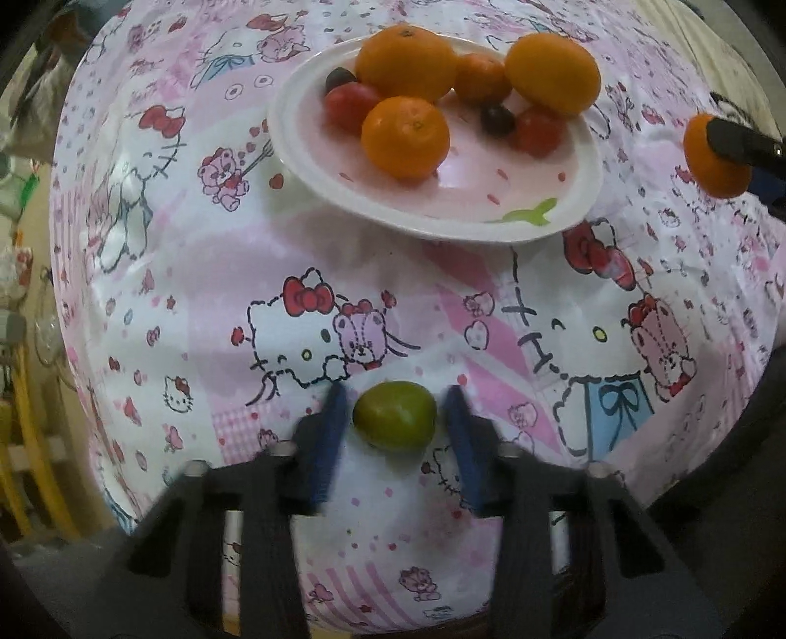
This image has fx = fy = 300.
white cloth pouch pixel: No white cloth pouch visible
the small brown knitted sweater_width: Not visible
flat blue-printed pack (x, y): No flat blue-printed pack visible
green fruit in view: YES
